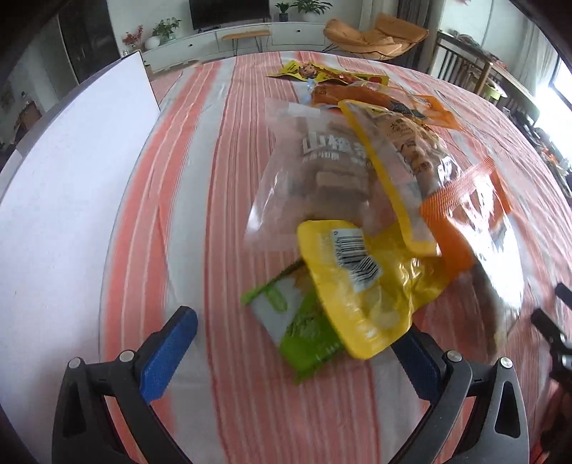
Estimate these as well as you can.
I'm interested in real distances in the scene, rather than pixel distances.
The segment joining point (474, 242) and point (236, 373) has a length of 0.135 m.
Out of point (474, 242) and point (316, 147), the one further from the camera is point (316, 147).
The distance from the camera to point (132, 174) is 0.157 m.
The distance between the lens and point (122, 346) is 0.094 m.
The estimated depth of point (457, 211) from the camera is 0.085 m.
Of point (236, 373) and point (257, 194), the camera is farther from point (257, 194).
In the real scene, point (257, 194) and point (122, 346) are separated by 0.135 m, point to point.
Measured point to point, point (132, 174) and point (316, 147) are 0.165 m apart.
